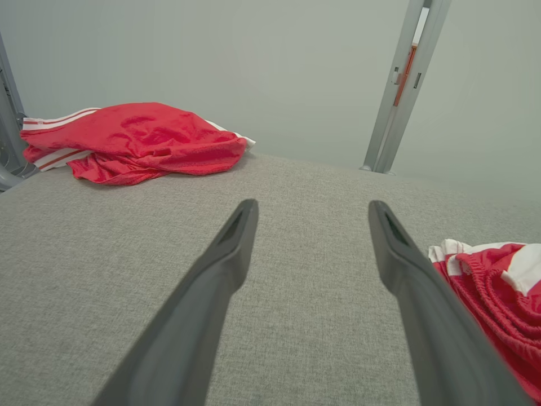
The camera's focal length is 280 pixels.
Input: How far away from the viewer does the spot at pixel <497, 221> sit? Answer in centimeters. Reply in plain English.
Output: Looking through the camera, the spot at pixel <497, 221> is about 33.5cm away.
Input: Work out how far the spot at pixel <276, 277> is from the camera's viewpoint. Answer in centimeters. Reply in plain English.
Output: The depth of the spot at pixel <276, 277> is 23.7cm.
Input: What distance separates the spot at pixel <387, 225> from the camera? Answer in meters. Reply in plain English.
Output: The distance from the camera to the spot at pixel <387, 225> is 0.089m.
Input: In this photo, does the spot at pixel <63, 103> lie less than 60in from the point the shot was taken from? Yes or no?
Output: yes
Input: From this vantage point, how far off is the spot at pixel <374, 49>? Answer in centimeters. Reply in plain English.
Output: From the viewpoint of this photo, the spot at pixel <374, 49> is 58.7cm away.
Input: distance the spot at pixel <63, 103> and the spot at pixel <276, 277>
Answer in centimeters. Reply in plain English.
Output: The estimated distance from the spot at pixel <276, 277> to the spot at pixel <63, 103> is 85.6cm.
